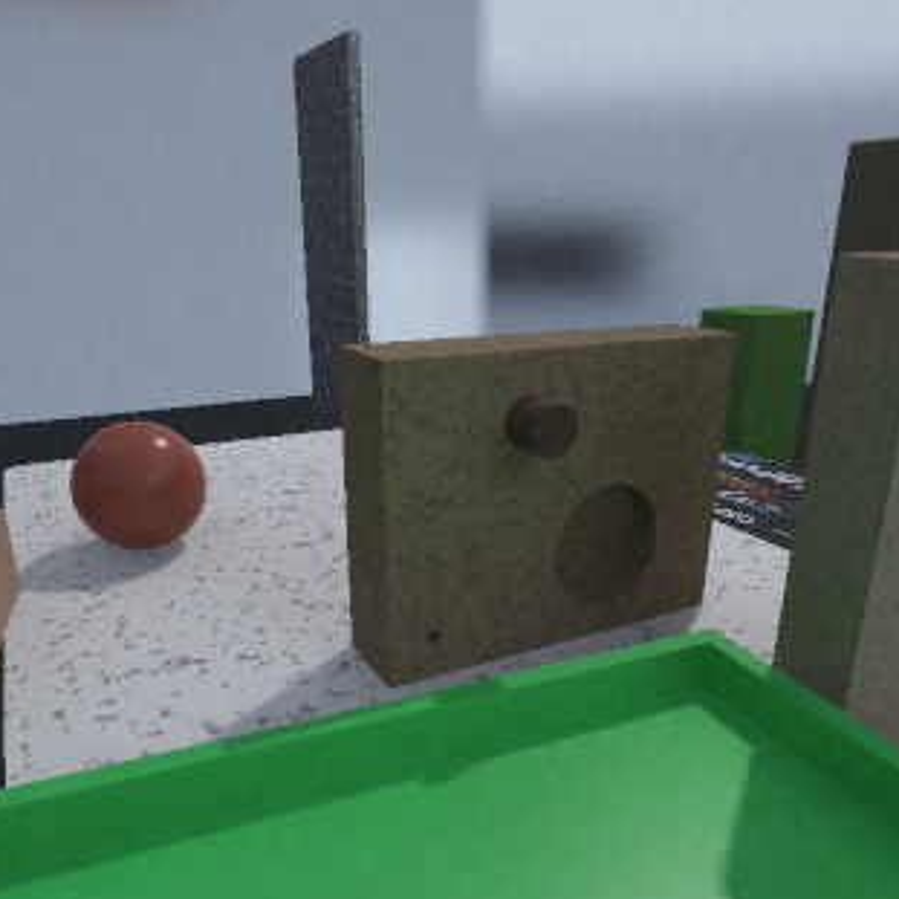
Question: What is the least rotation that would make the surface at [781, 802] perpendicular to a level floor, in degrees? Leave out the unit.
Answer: 90

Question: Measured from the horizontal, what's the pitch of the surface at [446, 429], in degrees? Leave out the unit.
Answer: 90

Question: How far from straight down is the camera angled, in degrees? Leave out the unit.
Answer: 75

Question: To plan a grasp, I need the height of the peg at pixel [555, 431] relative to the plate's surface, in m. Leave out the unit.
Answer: 0.015

